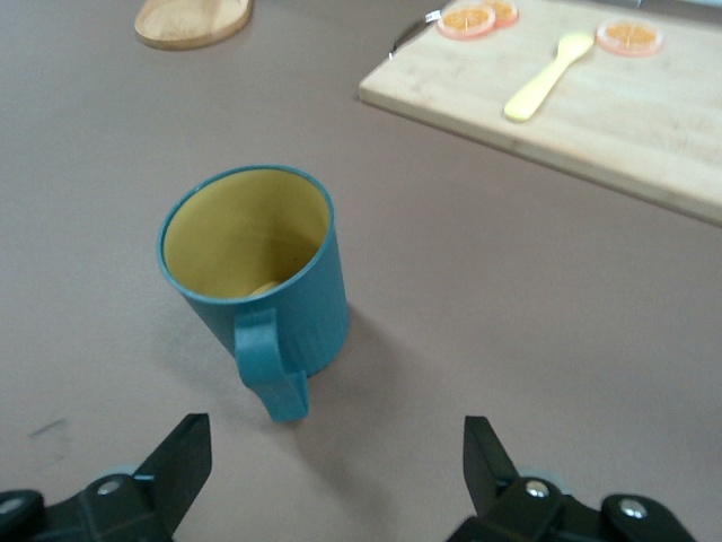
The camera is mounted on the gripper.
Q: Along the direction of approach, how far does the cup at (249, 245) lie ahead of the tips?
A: 9.2 cm
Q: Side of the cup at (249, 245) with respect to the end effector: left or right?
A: left
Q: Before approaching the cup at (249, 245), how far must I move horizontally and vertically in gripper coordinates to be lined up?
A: left 5.5 cm, up 7.2 cm
